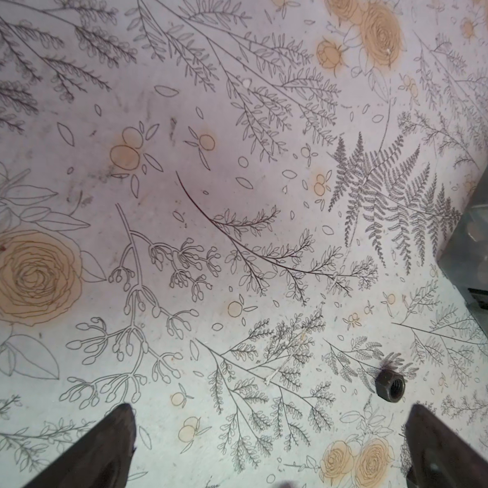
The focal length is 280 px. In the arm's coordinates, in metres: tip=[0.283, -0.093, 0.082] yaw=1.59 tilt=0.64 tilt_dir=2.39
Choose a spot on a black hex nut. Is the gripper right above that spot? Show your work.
Black hex nut: pixel (389, 381)
Spot straight below the gripper: (209, 352)
Gap right in the image ≈ 0.137 m
Gap up in the image ≈ -0.040 m
Image right, in the arm's axes = (cos(yaw), sin(yaw)) = (cos(1.59), sin(1.59)) = (-0.019, 1.000)
Image up, in the arm's axes = (-sin(yaw), cos(yaw)) = (-1.000, -0.019)
Move = gap right × image right + gap up × image up = 0.137 × (-0.019, 1.000) + (-0.040) × (-1.000, -0.019) = (0.037, 0.138) m
Goal = tip + move = (0.283, -0.093) + (0.037, 0.138) = (0.320, 0.045) m
Distance to move = √(0.037² + 0.138²) = 0.143 m
Lined up (within 0.02 m)? 0.143 ≥ 0.02, so no
